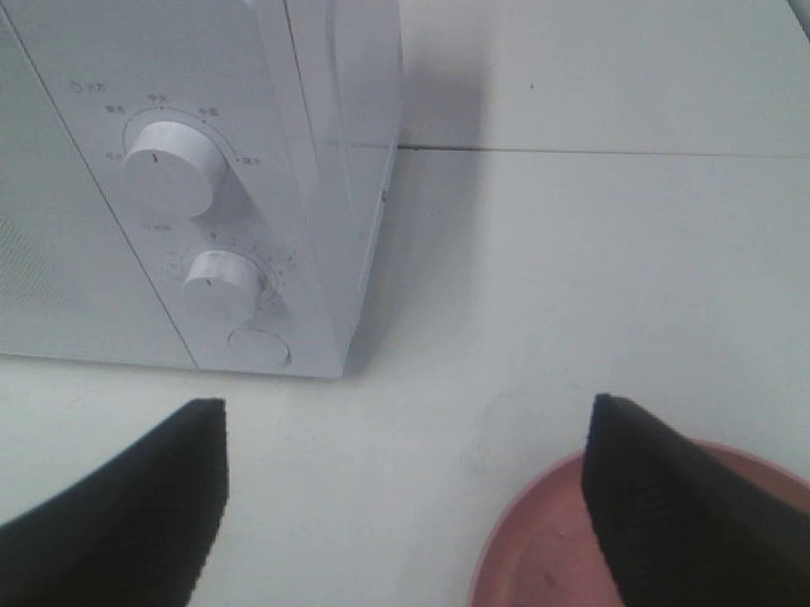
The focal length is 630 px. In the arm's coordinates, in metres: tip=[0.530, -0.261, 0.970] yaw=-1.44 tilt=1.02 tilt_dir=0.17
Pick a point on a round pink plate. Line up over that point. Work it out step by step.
Round pink plate: at (541, 557)
Where the gripper would land: below the image
Offset right in the image: about 0.062 m
Offset up in the image: about 0.037 m
Image right, in the arm's axes = (cos(yaw), sin(yaw)) = (cos(-1.44), sin(-1.44)) = (0.130, -0.991)
Image up, in the arm's axes = (-sin(yaw), cos(yaw)) = (0.991, 0.130)
Move = offset right * image right + offset up * image up = 0.062 * (0.130, -0.991) + 0.037 * (0.991, 0.130) = (0.045, -0.057) m
Goal = tip + move = (0.530, -0.261) + (0.045, -0.057) = (0.575, -0.318) m
Distance to move = sqrt(0.045^2 + (-0.057)^2) = 0.073 m
Lined up already (within 0.02 m)? 0.073 >= 0.02, so no
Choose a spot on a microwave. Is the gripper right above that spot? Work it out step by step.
Microwave: at (198, 148)
Where the gripper would land: below the image
Offset right in the image: about -0.084 m
Offset up in the image: about 0.149 m
Image right, in the arm's axes = (cos(yaw), sin(yaw)) = (cos(-1.44), sin(-1.44)) = (0.130, -0.991)
Image up, in the arm's axes = (-sin(yaw), cos(yaw)) = (0.991, 0.130)
Move = offset right * image right + offset up * image up = -0.084 * (0.130, -0.991) + 0.149 * (0.991, 0.130) = (0.137, 0.103) m
Goal = tip + move = (0.530, -0.261) + (0.137, 0.103) = (0.667, -0.158) m
Distance to move = sqrt(0.137^2 + 0.103^2) = 0.171 m
Lined up (within 0.02 m)? 0.171 >= 0.02, so no
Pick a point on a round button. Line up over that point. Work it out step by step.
Round button: at (175, 170)
Where the gripper would land: below the image
Offset right in the image: about -0.093 m
Offset up in the image: about 0.141 m
Image right, in the arm's axes = (cos(yaw), sin(yaw)) = (cos(-1.44), sin(-1.44)) = (0.130, -0.991)
Image up, in the arm's axes = (-sin(yaw), cos(yaw)) = (0.991, 0.130)
Move = offset right * image right + offset up * image up = -0.093 * (0.130, -0.991) + 0.141 * (0.991, 0.130) = (0.128, 0.110) m
Goal = tip + move = (0.530, -0.261) + (0.128, 0.110) = (0.658, -0.151) m
Distance to move = sqrt(0.128^2 + 0.110^2) = 0.169 m
Lined up already (within 0.02 m)? 0.169 >= 0.02, so no
